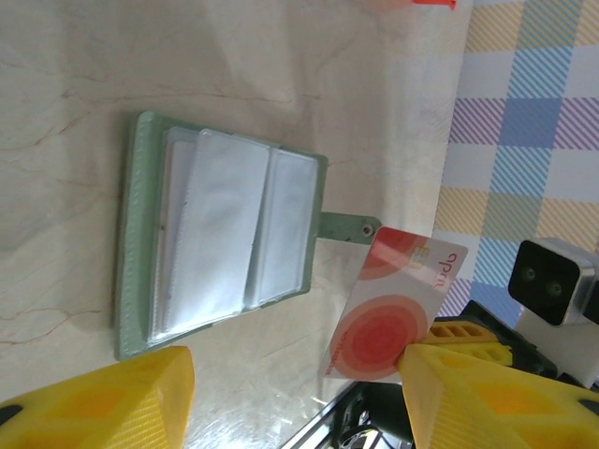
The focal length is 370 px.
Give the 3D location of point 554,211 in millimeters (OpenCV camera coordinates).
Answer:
(466, -25, 651)

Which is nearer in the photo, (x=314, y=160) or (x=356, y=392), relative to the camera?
(x=314, y=160)

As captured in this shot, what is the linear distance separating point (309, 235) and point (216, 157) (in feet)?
0.39

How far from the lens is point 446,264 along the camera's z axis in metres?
0.18

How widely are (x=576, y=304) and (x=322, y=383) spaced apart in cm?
23.3

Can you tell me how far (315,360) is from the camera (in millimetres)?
336

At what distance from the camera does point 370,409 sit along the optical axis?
458 millimetres

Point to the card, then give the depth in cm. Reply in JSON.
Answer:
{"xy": [391, 304], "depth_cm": 18.1}

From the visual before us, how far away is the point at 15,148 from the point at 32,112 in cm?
1.3

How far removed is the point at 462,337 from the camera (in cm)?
20.9

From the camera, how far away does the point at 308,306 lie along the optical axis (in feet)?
1.00

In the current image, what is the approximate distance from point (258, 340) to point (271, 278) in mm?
49

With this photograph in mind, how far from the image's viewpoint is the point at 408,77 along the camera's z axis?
417 millimetres

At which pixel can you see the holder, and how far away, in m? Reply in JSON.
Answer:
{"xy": [220, 234], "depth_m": 0.179}

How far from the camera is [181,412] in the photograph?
8.4cm

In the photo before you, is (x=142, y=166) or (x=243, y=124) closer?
(x=142, y=166)

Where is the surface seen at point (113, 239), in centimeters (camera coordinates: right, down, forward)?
(-7.3, 0.6, 14.8)

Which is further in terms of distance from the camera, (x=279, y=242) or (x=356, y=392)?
(x=356, y=392)

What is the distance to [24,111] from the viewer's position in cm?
11.4
